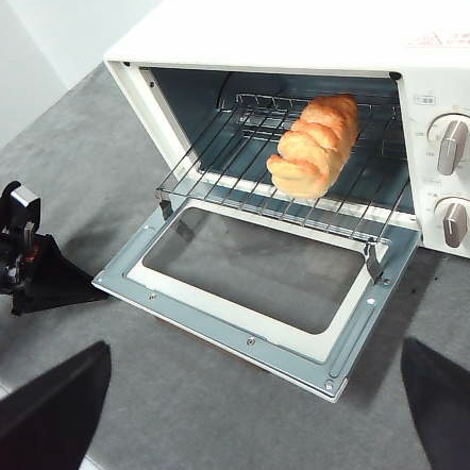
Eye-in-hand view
Input: Would a leftward move of the gripper carry it away from the bread located at (316, 147)? Yes or no?
Output: yes
Input: Would you say the gripper sits to the left of the oven located at (353, 49)? Yes or no?
Output: yes
Input: In the image, should the oven located at (353, 49) move up or down to reach the bread located at (316, 147)?
Output: down
